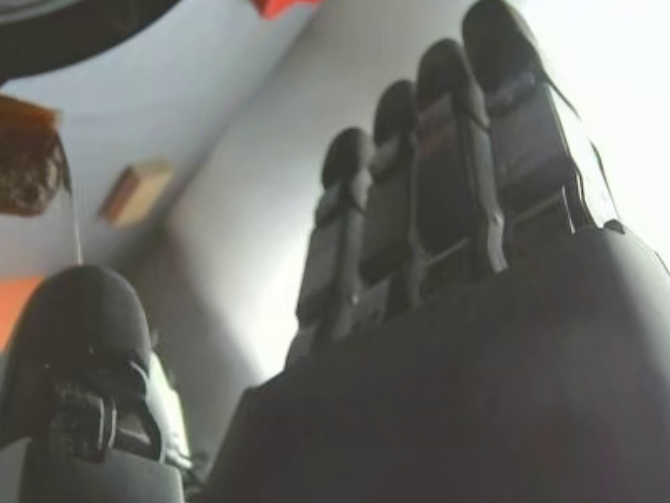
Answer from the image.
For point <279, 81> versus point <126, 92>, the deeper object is point <279, 81>.
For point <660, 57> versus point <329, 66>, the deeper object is point <329, 66>.
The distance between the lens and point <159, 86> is 29.5 cm.
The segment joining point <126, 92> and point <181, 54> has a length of 3.5 cm.
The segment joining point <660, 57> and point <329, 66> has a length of 18.3 cm.
